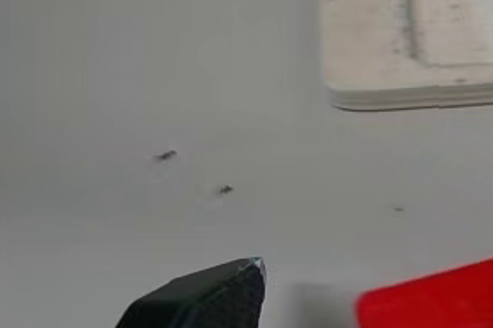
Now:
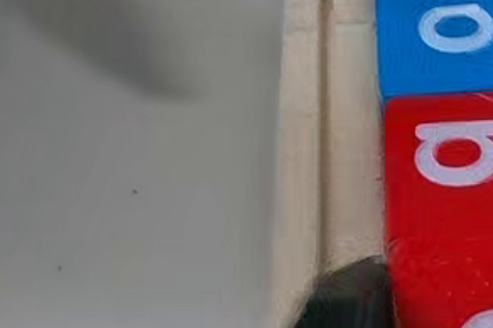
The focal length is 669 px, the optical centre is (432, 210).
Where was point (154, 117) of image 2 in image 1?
out of view
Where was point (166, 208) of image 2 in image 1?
out of view
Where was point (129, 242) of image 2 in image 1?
out of view
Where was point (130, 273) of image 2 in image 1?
out of view
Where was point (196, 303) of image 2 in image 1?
out of view
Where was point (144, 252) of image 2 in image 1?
out of view
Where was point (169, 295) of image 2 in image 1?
out of view
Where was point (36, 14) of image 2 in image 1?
out of view
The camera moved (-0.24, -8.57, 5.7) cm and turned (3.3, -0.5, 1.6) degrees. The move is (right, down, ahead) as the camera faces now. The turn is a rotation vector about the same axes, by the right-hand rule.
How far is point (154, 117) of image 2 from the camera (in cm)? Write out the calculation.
In image 1: out of view, so can't triangulate
Estimated depth ≈ 12.7 cm
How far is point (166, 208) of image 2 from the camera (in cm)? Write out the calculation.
In image 1: out of view, so can't triangulate
Estimated depth ≈ 11.6 cm
